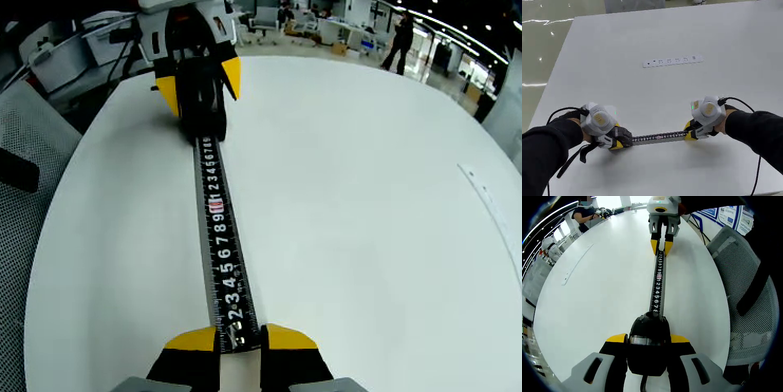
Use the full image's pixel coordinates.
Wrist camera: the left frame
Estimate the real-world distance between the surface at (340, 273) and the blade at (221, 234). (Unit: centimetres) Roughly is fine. ~9 cm
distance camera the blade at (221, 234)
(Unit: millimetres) ~150 mm
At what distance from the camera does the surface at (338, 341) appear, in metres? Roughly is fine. ~0.12 m
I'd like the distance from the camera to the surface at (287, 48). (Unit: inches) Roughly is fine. ~127 in
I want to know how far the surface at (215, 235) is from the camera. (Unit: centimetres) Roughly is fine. ~15 cm
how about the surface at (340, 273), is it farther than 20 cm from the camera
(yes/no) no
